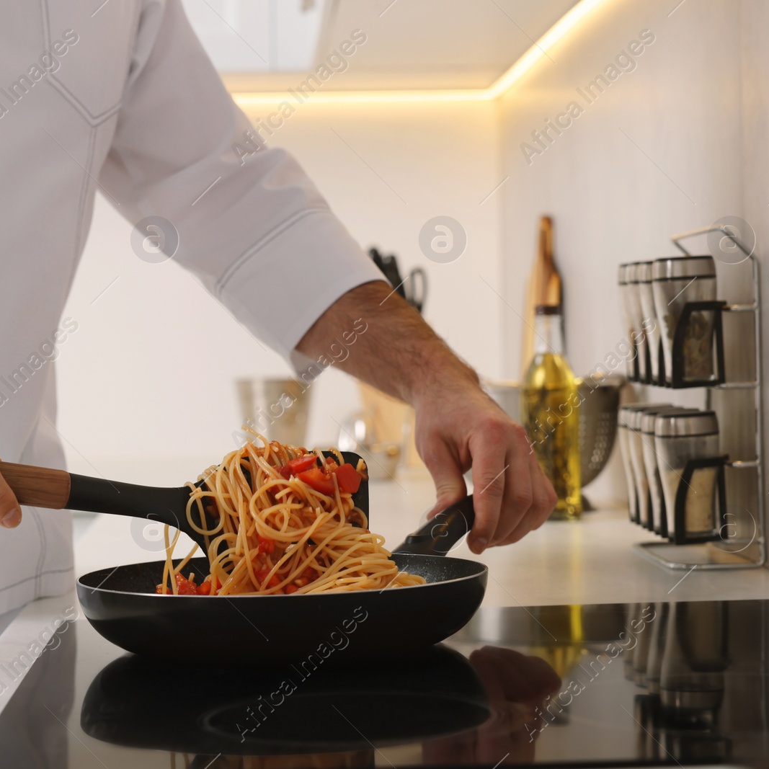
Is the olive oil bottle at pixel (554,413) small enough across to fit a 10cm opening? yep
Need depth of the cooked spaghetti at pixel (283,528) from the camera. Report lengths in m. 1.066
